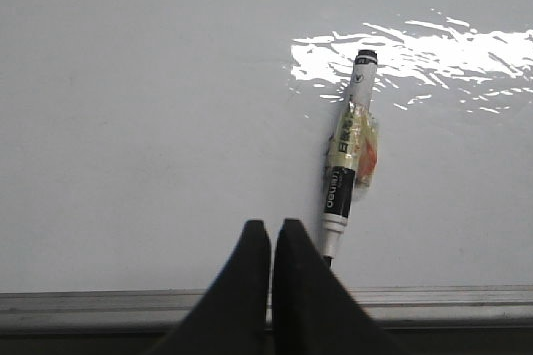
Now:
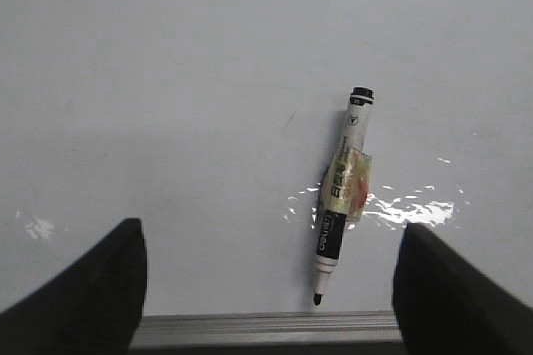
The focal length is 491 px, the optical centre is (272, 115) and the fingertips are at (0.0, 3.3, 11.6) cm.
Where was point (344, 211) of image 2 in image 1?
[353, 167]
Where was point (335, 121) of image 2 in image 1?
[340, 92]
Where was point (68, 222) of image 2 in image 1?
[62, 189]
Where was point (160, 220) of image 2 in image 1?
[159, 187]
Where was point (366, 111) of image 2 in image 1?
[371, 70]
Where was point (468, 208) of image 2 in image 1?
[484, 177]
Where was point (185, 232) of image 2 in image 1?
[185, 200]
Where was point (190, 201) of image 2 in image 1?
[191, 168]
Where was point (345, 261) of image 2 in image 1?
[355, 229]
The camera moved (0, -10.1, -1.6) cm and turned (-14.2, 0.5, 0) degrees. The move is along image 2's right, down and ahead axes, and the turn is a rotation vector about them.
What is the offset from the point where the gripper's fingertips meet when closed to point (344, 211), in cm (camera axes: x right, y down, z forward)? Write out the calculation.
Same point in image 1: (353, 167)
Lens distortion: small
Without the rotation = (353, 167) rotated by (14.2, -0.5, 0) degrees = (349, 45)
Parallax in y = 45 − 211 = -166 px
Pixels from centre = 45 − 115 = -70 px
Depth = (focal length × move down − pixels from centre × move ahead) ÷ parallax = (491 × (-10.1) − (-70) × (-1.6)) ÷ (-166) = (-4959.1 − 112) ÷ (-166) = -5071.1 ÷ (-166) = 30.5 cm
Right of the camera = (x − centre x) × depth ÷ focal length = (344 − 272) × 30.5 ÷ 491 = 4.5 cm
Down from the camera = (y − centre y) × depth ÷ focal length = (211 − 115) × 30.5 ÷ 491 = 6.0 cm
From the fingertips = (right, down, depth) − fingertips = (4.5, 6.0, 30.5) − (0.0, 3.3, 11.6) = (4.5, 2.7, 18.9) cm
Between the fingers? no
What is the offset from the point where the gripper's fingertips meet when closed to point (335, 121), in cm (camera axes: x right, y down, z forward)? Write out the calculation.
Same point in image 1: (340, 92)
Lens distortion: small
Without the rotation = (340, 92) rotated by (14.2, -0.5, 0) degrees = (339, -34)
Parallax in y = -34 − 121 = -155 px
Pixels from centre = -34 − 115 = -149 px
Depth = (focal length × move down − pixels from centre × move ahead) ÷ parallax = (491 × (-10.1) − (-149) × (-1.6)) ÷ (-155) = (-4959.1 − 238.4) ÷ (-155) = -5197.5 ÷ (-155) = 33.5 cm
Right of the camera = (x − centre x) × depth ÷ focal length = (335 − 272) × 33.5 ÷ 491 = 4.3 cm
Down from the camera = (y − centre y) × depth ÷ focal length = (121 − 115) × 33.5 ÷ 491 = 0.4 cm
From the fingertips = (right, down, depth) − fingertips = (4.3, 0.4, 33.5) − (0.0, 3.3, 11.6) = (4.3, -2.9, 21.9) cm
Between the fingers? no
